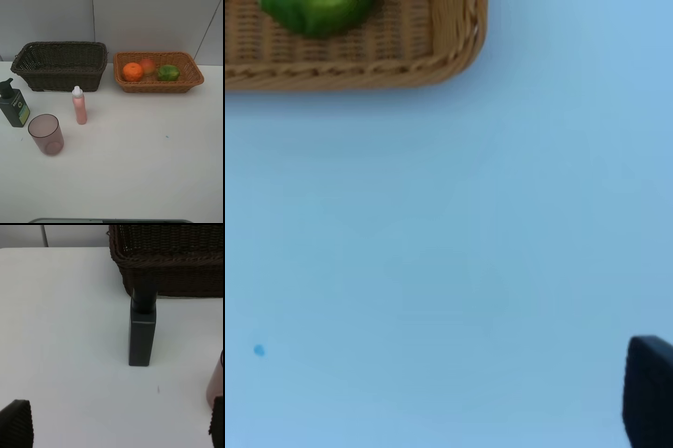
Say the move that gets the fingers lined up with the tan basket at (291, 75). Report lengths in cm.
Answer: Left: 7 centimeters and up: 3 centimeters.
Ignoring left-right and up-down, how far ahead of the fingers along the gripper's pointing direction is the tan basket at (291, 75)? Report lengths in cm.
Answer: ~25 centimeters.
